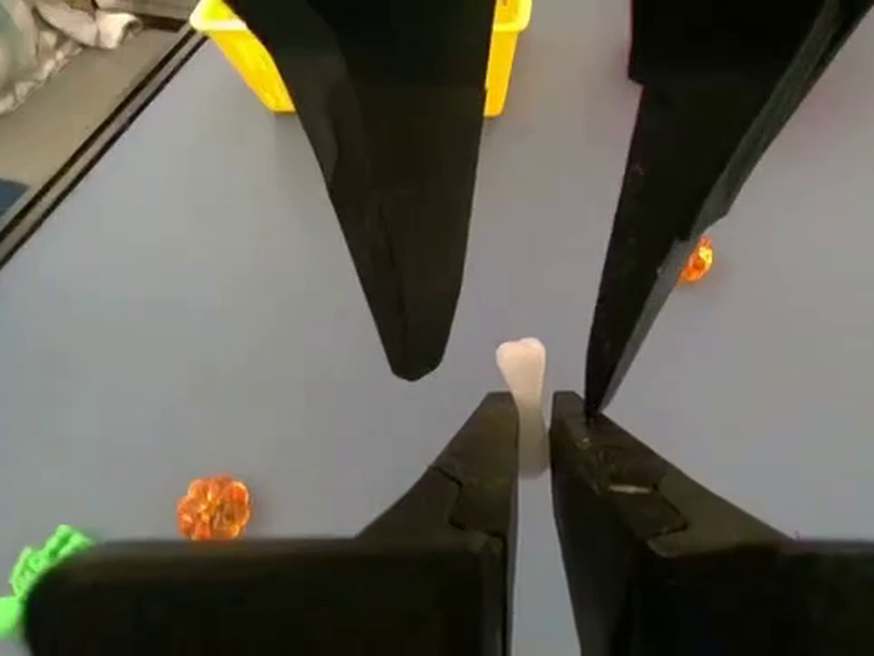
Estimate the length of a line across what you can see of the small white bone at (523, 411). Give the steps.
Real size ≈ 2.5 cm
Opposite edges: (520, 340), (526, 476)
Size in pixels = √((526 - 520)² + (476 - 340)²) = 136 px
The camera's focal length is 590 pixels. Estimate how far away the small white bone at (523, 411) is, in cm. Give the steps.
Depth = focal length · real size / size in pixels = 590 · 2.5 / 136 = 10.8 cm
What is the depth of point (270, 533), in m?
0.20
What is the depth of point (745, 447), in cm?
20.5
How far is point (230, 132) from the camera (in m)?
0.31
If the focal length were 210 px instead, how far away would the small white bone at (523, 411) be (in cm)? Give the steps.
Depth = focal length · real size / size in pixels = 210 · 2.5 / 136 = 3.9 cm
